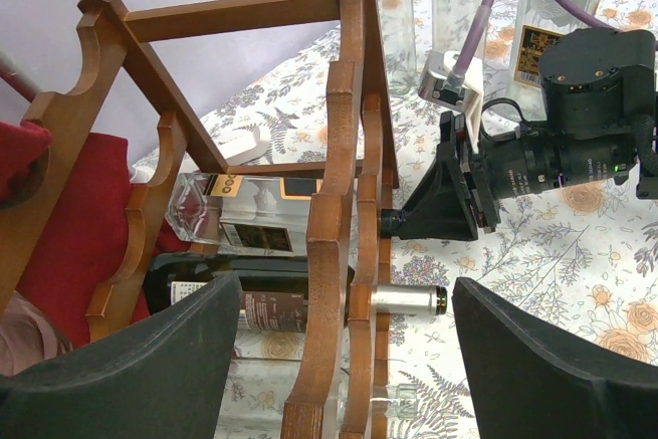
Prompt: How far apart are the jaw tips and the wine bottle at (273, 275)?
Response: Approximately 27.5 cm

